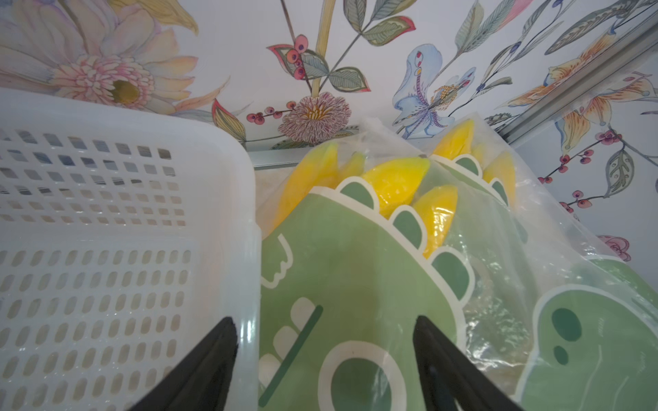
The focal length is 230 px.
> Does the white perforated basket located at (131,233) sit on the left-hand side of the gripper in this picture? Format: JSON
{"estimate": true}
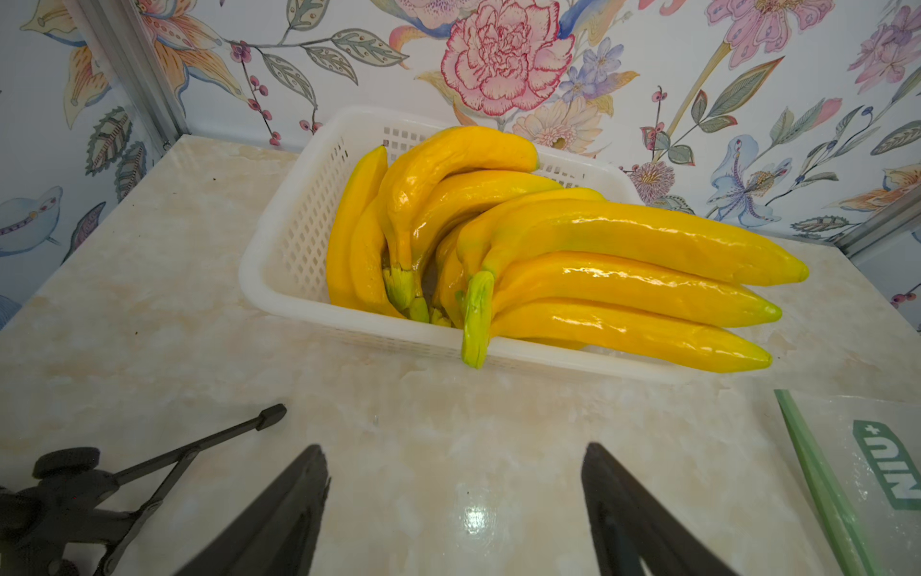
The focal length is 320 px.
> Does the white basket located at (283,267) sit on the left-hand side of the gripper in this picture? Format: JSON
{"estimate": true}
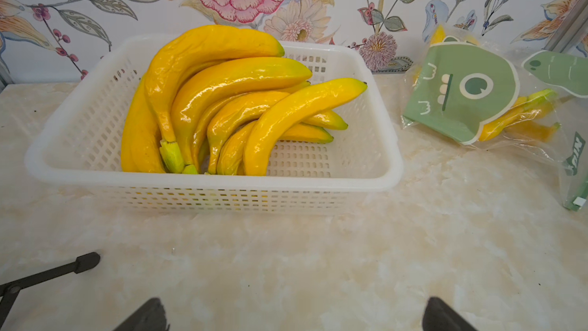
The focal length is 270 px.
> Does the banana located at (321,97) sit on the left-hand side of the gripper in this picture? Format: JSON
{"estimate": false}
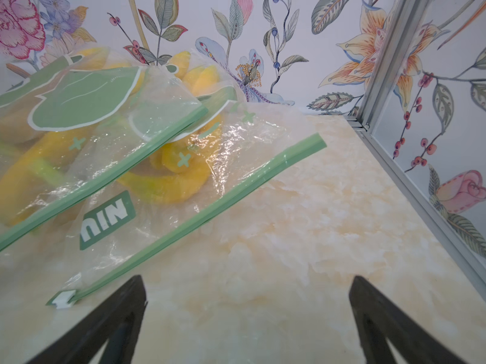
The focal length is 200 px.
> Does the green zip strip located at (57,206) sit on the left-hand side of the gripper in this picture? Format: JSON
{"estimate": true}
